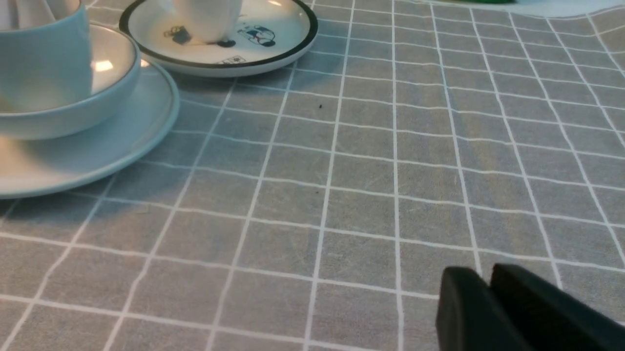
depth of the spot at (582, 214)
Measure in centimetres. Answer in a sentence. Along the camera's viewing axis, the spot at (582, 214) is 30.7 cm out.
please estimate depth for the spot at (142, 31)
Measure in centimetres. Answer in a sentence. Looking through the camera, the spot at (142, 31) is about 42.1 cm away.
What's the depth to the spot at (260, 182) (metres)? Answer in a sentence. The estimated depth of the spot at (260, 182) from the camera is 0.306 m.
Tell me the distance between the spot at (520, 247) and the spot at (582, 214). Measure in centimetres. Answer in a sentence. The straight-line distance between the spot at (520, 247) and the spot at (582, 214) is 6.2 cm.
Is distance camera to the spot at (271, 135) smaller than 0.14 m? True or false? False
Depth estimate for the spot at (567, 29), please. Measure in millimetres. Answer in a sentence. Along the camera's viewing axis, the spot at (567, 29) is 526 mm out.
